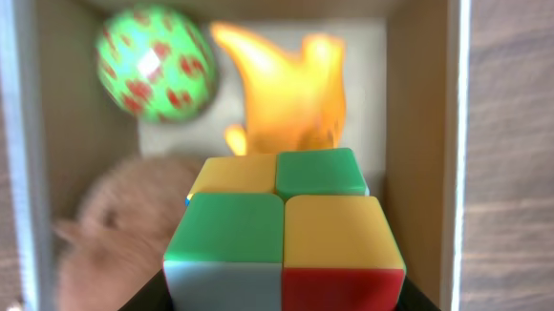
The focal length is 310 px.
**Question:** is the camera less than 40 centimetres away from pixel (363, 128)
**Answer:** yes

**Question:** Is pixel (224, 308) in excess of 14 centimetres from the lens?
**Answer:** no

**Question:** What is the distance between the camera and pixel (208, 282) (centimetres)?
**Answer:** 6.7 centimetres

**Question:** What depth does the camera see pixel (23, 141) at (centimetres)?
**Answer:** 13.5 centimetres

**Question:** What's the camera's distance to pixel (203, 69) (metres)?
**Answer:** 0.183 metres

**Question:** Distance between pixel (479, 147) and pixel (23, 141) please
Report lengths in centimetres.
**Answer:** 26.7 centimetres

